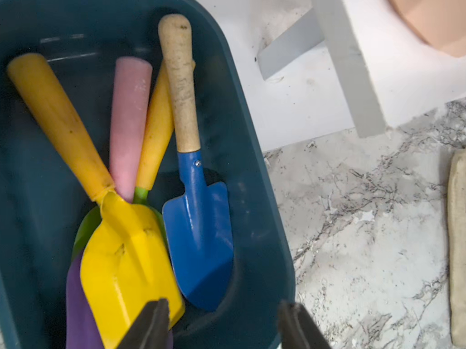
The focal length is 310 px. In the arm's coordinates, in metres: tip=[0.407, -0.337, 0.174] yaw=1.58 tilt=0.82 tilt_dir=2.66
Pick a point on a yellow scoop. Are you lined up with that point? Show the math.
Yellow scoop: pixel (126, 273)
Going straight down, the gripper lands at: (140, 268)
Offset right in the image ≈ -0.010 m
Offset up in the image ≈ -0.002 m
Image right, in the arm's axes = (cos(yaw), sin(yaw)) = (cos(1.58), sin(1.58)) = (-0.009, 1.000)
Image up, in the arm's axes = (-sin(yaw), cos(yaw)) = (-1.000, -0.009)
Move = offset right × image right + offset up × image up = -0.010 × (-0.009, 1.000) + (-0.002) × (-1.000, -0.009) = (0.002, -0.010) m
New position = tip + move = (0.407, -0.337) + (0.002, -0.010) = (0.409, -0.347) m
Length of the move = √(0.002² + (-0.010)²) = 0.010 m
Lined up (within 0.02 m)? 0.010 < 0.02, so yes
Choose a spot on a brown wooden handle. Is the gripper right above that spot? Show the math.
Brown wooden handle: pixel (174, 28)
Going straight down, the gripper lands at: (140, 268)
Offset right in the image ≈ 0.006 m
Offset up in the image ≈ 0.145 m
Image right, in the arm's axes = (cos(yaw), sin(yaw)) = (cos(1.58), sin(1.58)) = (-0.009, 1.000)
Image up, in the arm's axes = (-sin(yaw), cos(yaw)) = (-1.000, -0.009)
Move = offset right × image right + offset up × image up = 0.006 × (-0.009, 1.000) + 0.145 × (-1.000, -0.009) = (-0.145, 0.005) m
New position = tip + move = (0.407, -0.337) + (-0.145, 0.005) = (0.262, -0.332) m
Length of the move = √((-0.145)² + 0.005²) = 0.145 m
Lined up (within 0.02 m)? 0.145 ≥ 0.02, so no
